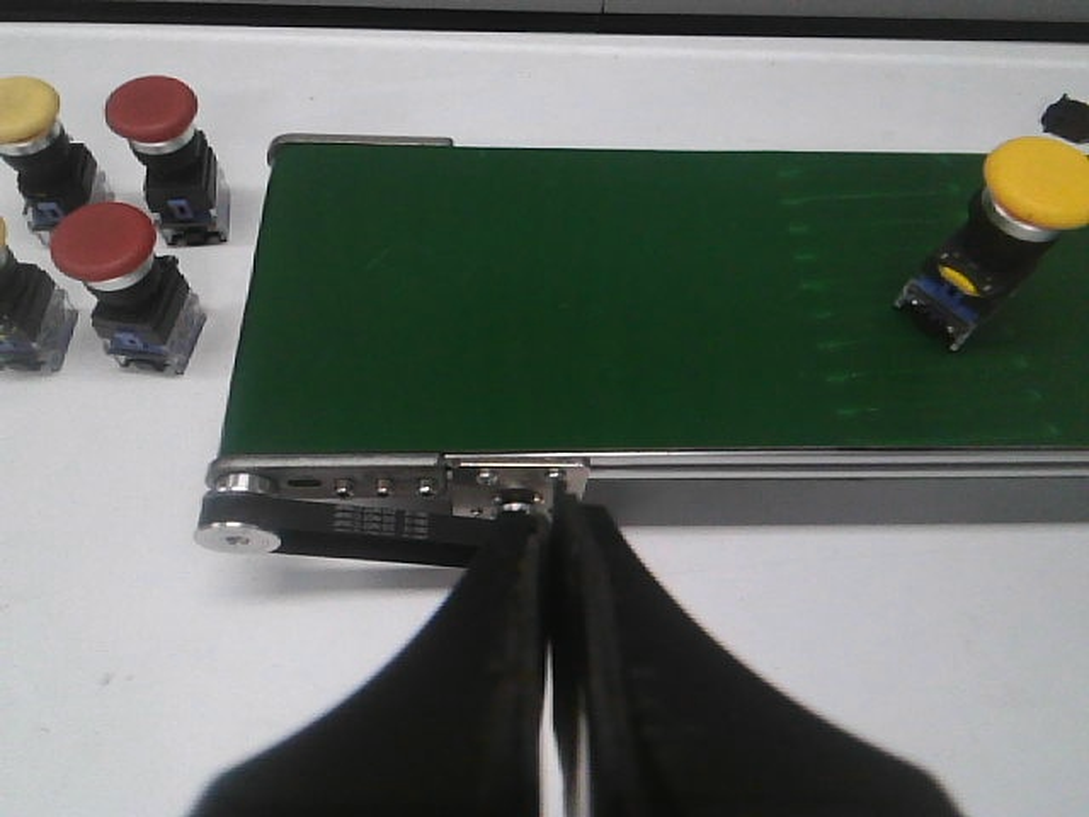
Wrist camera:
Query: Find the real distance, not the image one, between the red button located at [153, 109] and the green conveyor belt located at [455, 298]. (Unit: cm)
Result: ~16.1 cm
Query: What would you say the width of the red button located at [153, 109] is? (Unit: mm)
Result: About 37 mm, judging by the image.
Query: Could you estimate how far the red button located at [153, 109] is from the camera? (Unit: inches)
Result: About 14.3 in from the camera.
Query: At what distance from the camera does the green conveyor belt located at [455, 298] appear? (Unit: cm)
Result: 32.7 cm from the camera.
